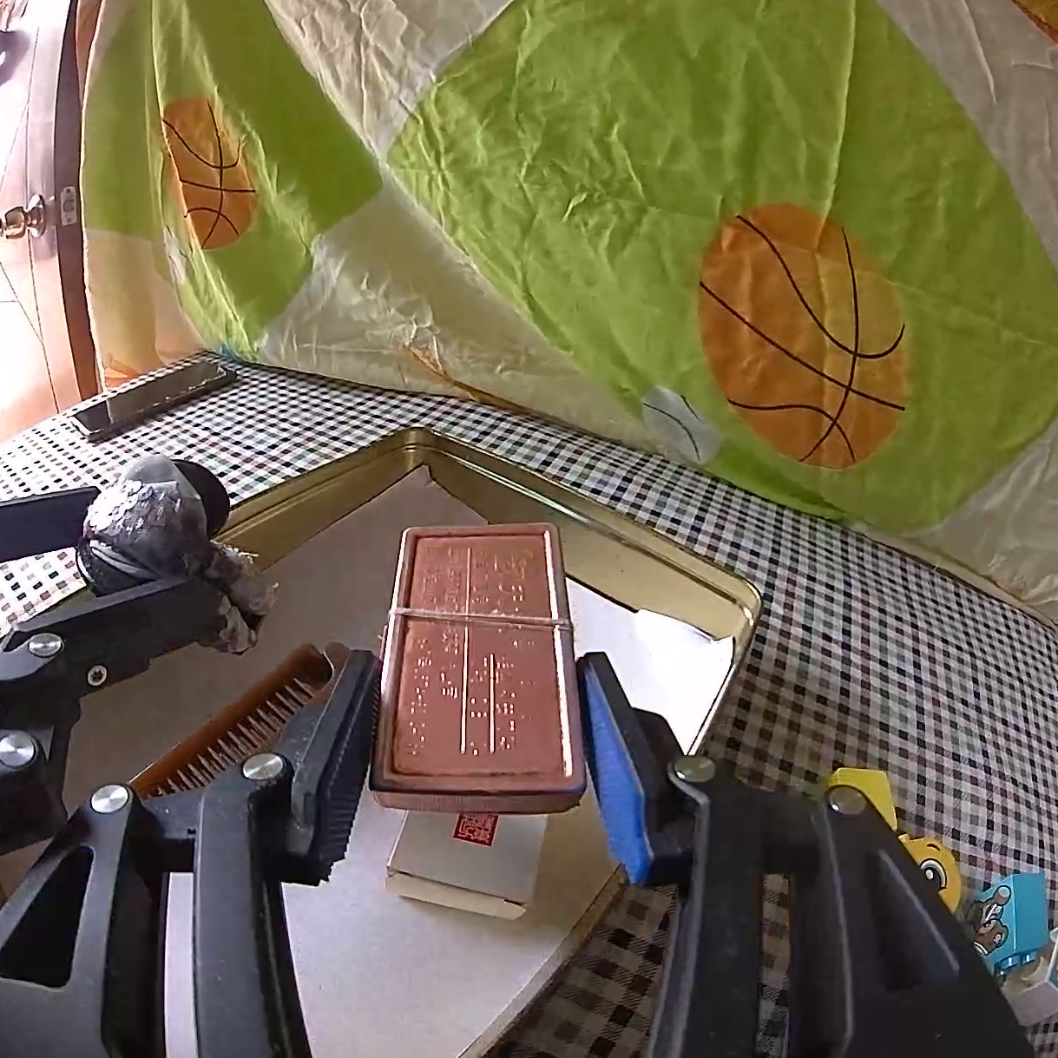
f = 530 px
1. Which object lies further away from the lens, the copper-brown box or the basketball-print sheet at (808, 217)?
basketball-print sheet
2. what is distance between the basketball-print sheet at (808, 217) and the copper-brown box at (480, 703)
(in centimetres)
31.3
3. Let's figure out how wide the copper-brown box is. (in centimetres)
4.1
